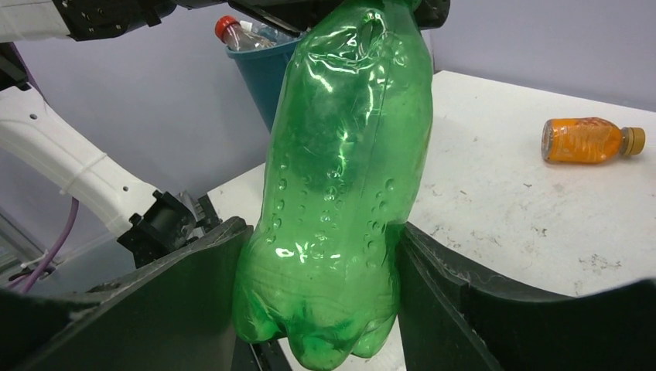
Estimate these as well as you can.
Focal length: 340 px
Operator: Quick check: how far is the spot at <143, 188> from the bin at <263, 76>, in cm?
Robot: My estimate is 21.8 cm.
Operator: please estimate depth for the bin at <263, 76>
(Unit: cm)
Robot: Depth: 47.1 cm.
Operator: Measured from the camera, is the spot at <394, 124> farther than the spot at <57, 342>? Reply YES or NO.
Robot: YES
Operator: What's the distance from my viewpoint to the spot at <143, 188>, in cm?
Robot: It's roughly 43.0 cm from the lens.
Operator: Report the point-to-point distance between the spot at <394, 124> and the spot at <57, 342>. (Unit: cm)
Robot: Looks like 9.8 cm.
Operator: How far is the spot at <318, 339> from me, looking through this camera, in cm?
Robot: Somewhere near 10.5 cm.
